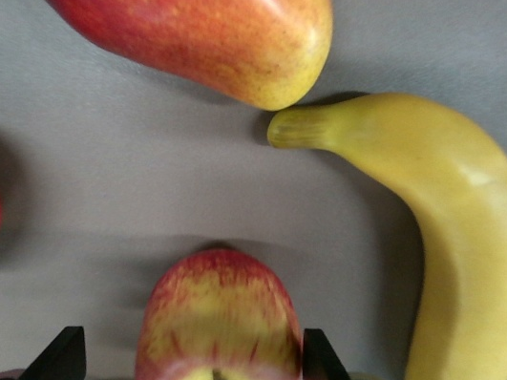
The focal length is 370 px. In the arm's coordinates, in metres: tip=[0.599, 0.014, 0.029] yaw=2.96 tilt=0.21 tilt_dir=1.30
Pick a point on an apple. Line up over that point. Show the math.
Apple: pixel (219, 343)
Where the gripper would land: (193, 348)
Offset right in the picture ~ 0.012 m
Offset up in the picture ~ 0.023 m
Picture right, in the arm's axes = (cos(yaw), sin(yaw)) = (cos(2.96), sin(2.96)) = (-0.984, 0.181)
Picture up, in the arm's axes = (-sin(yaw), cos(yaw)) = (-0.181, -0.984)
Move = offset right * picture right + offset up * picture up = 0.012 * (-0.984, 0.181) + 0.023 * (-0.181, -0.984) = (-0.016, -0.020) m
New position = tip + move = (0.599, 0.014) + (-0.016, -0.020) = (0.583, -0.006) m
Length of the move = sqrt((-0.016)**2 + (-0.020)**2) = 0.026 m
Lined up before moving (within 0.02 m)? 0.026 >= 0.02, so no
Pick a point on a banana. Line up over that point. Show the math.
Banana: pixel (457, 252)
Where the gripper would land: (193, 348)
Offset right in the picture ~ 0.109 m
Offset up in the picture ~ 0.044 m
Picture right, in the arm's axes = (cos(yaw), sin(yaw)) = (cos(2.96), sin(2.96)) = (-0.984, 0.181)
Picture up, in the arm's axes = (-sin(yaw), cos(yaw)) = (-0.181, -0.984)
Move = offset right * picture right + offset up * picture up = 0.109 * (-0.984, 0.181) + 0.044 * (-0.181, -0.984) = (-0.115, -0.024) m
New position = tip + move = (0.599, 0.014) + (-0.115, -0.024) = (0.484, -0.010) m
Length of the move = sqrt((-0.115)**2 + (-0.024)**2) = 0.117 m
Lined up before moving (within 0.02 m)? 0.117 >= 0.02, so no
